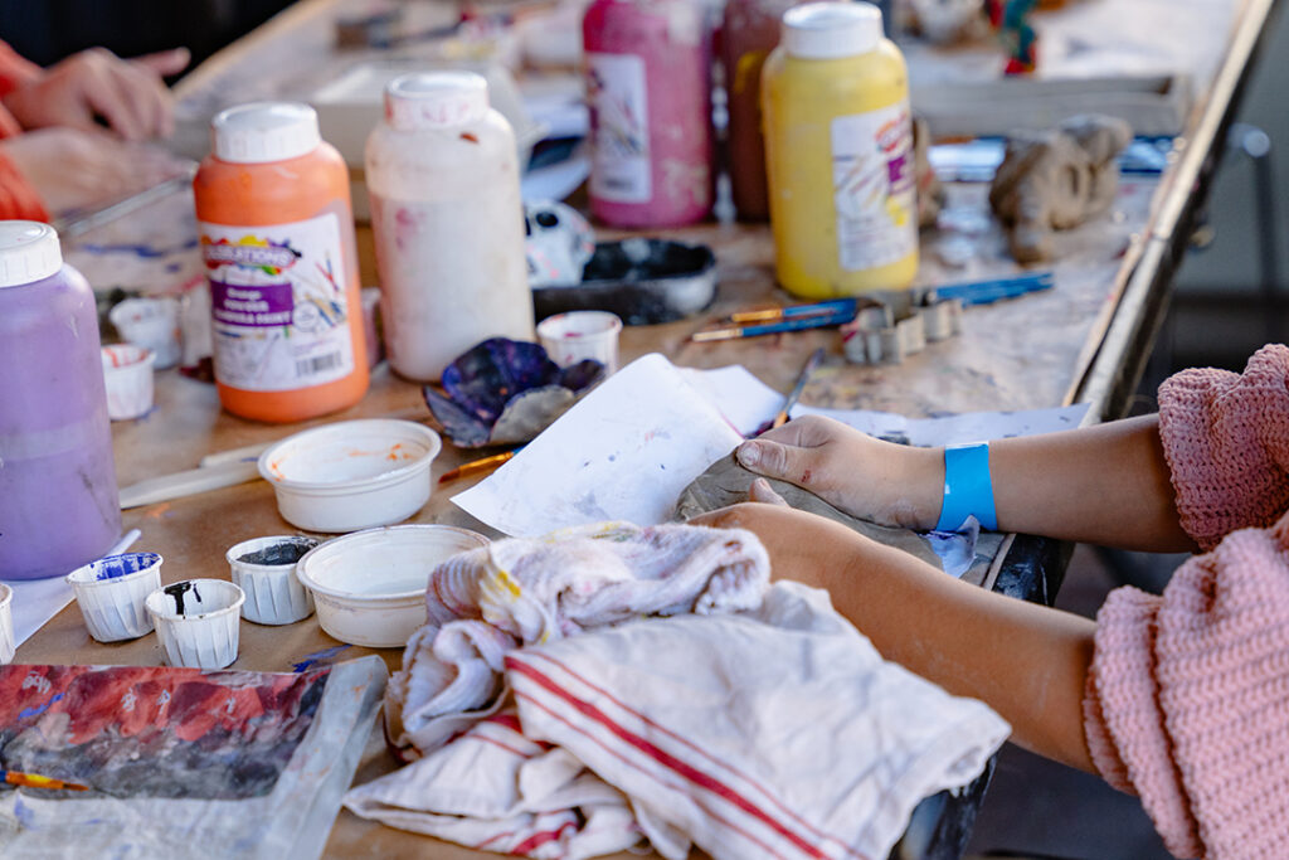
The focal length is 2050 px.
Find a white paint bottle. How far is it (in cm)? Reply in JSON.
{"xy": [446, 222], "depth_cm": 138.1}
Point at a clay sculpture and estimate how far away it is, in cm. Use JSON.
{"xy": [1056, 180], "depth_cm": 162.4}
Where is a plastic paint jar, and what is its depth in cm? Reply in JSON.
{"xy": [280, 265], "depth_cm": 130.7}
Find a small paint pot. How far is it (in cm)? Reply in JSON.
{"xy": [378, 579], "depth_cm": 115.9}
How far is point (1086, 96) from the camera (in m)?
1.862
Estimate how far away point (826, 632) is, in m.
1.013
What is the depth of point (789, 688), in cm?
98.0
